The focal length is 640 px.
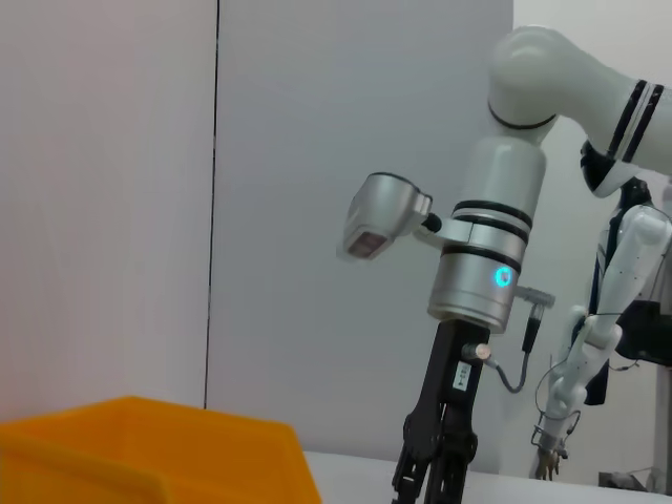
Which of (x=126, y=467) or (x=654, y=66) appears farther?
(x=654, y=66)

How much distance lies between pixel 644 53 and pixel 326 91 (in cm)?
179.1

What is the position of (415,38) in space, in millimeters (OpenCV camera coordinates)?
(110, -278, 825)

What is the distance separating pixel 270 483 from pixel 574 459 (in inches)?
81.62

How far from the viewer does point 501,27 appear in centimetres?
79.4

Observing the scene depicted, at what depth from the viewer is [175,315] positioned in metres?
0.815

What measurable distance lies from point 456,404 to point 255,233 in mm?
426

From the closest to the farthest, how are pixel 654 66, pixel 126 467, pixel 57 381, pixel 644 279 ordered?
pixel 126 467, pixel 57 381, pixel 644 279, pixel 654 66

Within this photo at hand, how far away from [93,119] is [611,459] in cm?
216.6

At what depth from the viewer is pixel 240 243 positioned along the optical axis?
888 millimetres

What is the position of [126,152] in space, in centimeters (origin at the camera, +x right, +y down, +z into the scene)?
(-22.4, -11.3, 71.1)

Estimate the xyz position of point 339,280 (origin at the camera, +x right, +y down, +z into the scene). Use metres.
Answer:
(0.013, 0.034, 0.843)

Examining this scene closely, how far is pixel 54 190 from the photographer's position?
60.4 cm

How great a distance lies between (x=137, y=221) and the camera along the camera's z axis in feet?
2.397

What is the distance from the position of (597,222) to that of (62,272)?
1.979 m

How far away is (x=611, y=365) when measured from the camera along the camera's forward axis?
2.230 metres

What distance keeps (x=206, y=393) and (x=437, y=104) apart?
49.9cm

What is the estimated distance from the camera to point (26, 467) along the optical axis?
17.91 inches

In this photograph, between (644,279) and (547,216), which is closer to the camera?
(644,279)

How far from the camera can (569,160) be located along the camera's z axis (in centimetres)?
223.7

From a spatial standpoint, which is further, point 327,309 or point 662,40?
point 662,40

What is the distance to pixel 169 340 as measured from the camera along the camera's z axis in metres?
0.802

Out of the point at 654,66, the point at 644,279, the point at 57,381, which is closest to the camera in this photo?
the point at 57,381
